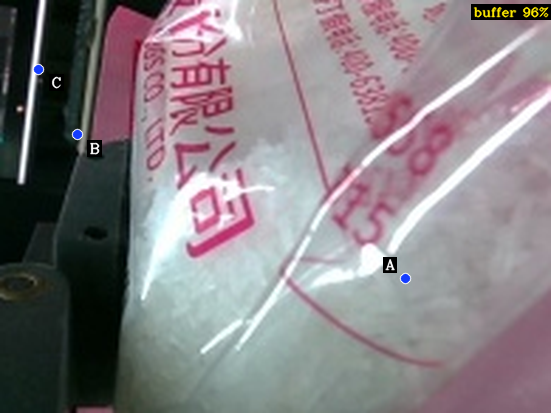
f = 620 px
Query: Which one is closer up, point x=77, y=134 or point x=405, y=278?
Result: Point x=405, y=278
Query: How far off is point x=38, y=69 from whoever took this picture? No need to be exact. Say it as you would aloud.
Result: Six feet
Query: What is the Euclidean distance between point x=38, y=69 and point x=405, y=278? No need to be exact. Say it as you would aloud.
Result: Six feet
